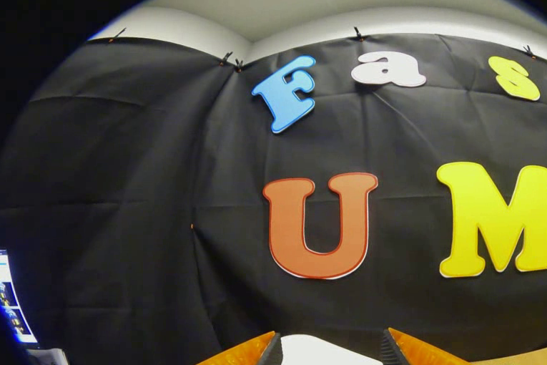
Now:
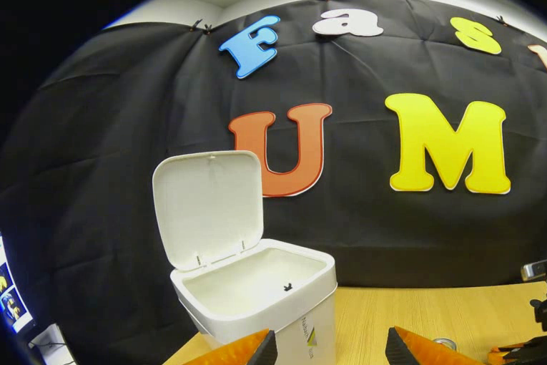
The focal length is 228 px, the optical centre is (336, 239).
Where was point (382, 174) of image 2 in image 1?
[429, 257]
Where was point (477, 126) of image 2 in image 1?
[529, 196]
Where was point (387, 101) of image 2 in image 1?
[439, 173]
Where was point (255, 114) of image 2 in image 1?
[292, 181]
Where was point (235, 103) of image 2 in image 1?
[270, 163]
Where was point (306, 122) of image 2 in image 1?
[349, 196]
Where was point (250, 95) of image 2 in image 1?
[286, 155]
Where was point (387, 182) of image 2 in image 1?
[436, 267]
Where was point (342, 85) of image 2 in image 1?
[387, 149]
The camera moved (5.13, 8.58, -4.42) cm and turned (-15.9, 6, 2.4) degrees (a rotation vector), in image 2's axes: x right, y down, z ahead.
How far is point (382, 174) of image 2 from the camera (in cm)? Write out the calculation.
Same point in image 1: (429, 257)
Lens distortion: too large to triangulate
Depth ≈ 56.4 cm
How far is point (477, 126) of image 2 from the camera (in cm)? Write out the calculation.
Same point in image 1: (529, 196)
Lens distortion: too large to triangulate
Depth ≈ 45.5 cm
